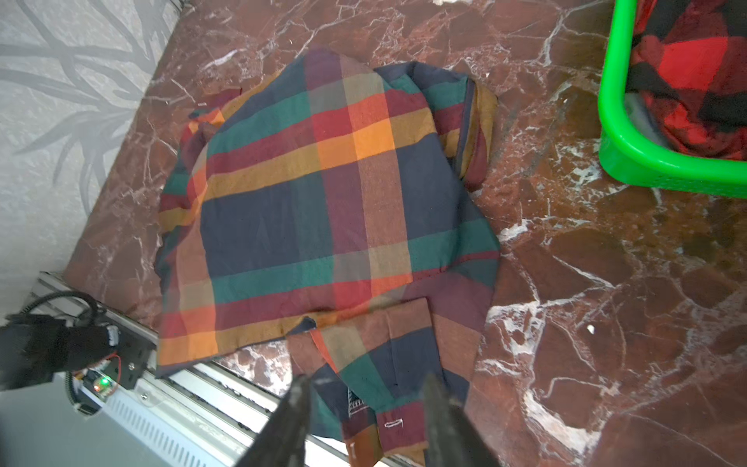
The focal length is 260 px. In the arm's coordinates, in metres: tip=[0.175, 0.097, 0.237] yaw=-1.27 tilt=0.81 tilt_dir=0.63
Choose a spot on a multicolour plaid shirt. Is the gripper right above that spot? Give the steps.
Multicolour plaid shirt: at (328, 230)
Going straight down, the gripper lands at: (425, 339)
Gap right in the picture ~ -0.118 m
Gap up in the picture ~ 0.129 m
Picture right, in the arm's axes = (cos(yaw), sin(yaw)) = (cos(-1.27), sin(-1.27)) = (0.296, -0.955)
Picture up, in the arm's axes = (-sin(yaw), cos(yaw)) = (0.955, 0.296)
Move = gap right * picture right + gap up * picture up = -0.118 * (0.296, -0.955) + 0.129 * (0.955, 0.296) = (0.088, 0.151) m
Goal = tip + move = (0.175, 0.097) + (0.088, 0.151) = (0.263, 0.248) m
Distance to move = sqrt(0.088**2 + 0.151**2) = 0.175 m
Lined up (within 0.02 m)? 0.175 >= 0.02, so no
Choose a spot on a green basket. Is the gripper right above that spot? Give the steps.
Green basket: at (634, 150)
Going straight down, the gripper lands at: (425, 339)
Gap right in the picture ~ 0.181 m
Gap up in the picture ~ 0.140 m
Picture right, in the arm's axes = (cos(yaw), sin(yaw)) = (cos(-1.27), sin(-1.27)) = (0.296, -0.955)
Picture up, in the arm's axes = (-sin(yaw), cos(yaw)) = (0.955, 0.296)
Move = gap right * picture right + gap up * picture up = 0.181 * (0.296, -0.955) + 0.140 * (0.955, 0.296) = (0.187, -0.131) m
Goal = tip + move = (0.175, 0.097) + (0.187, -0.131) = (0.362, -0.034) m
Distance to move = sqrt(0.187**2 + (-0.131)**2) = 0.228 m
Lined up (within 0.02 m)? 0.228 >= 0.02, so no
